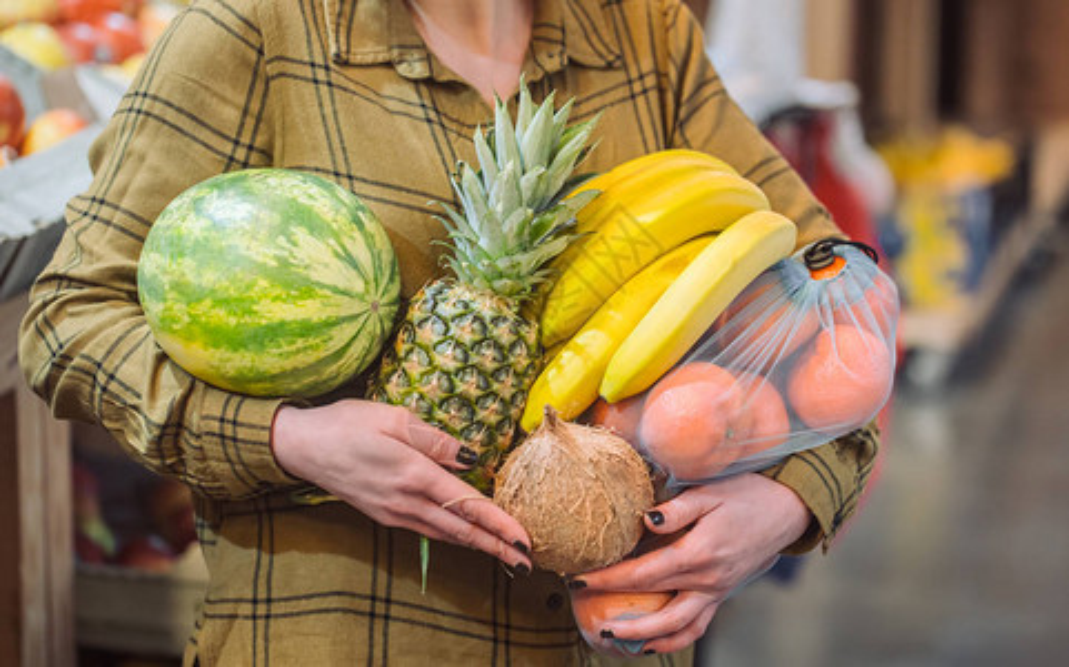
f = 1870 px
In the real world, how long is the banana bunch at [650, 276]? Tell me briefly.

Probably 0.24 meters.

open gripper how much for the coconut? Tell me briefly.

0.11 meters

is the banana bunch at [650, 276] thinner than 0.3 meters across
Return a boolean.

true

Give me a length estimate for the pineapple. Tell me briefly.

It's 0.28 meters long.

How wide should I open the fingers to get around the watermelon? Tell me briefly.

About 0.16 meters across.

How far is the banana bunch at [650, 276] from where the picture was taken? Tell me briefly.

Looks like 1.38 meters.

